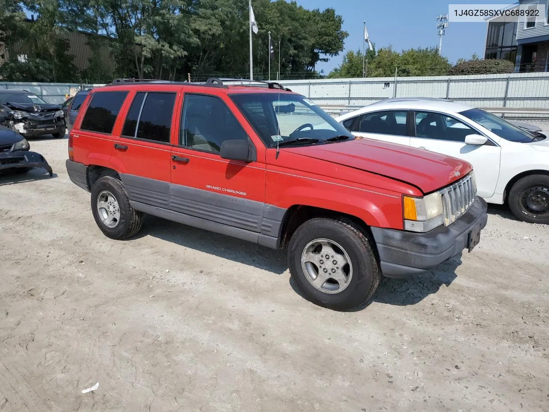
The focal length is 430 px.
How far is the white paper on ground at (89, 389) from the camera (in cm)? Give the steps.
Endpoints: (81, 393), (99, 384)
Physical size: about 13.4 cm
Size in the image = sqrt((99 - 81)^2 + (393 - 384)^2) = 20 px
Depth = focal length * physical size / size in the image = 430 * 13.4 / 20 = 288.1 cm
